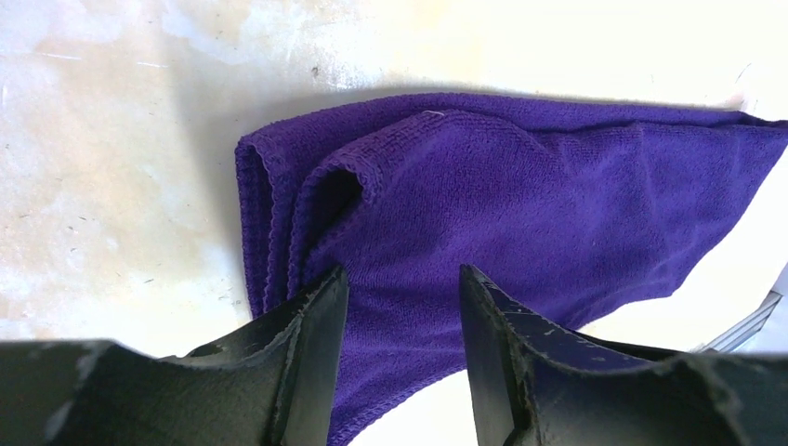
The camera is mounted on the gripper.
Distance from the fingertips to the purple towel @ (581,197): 102 mm.
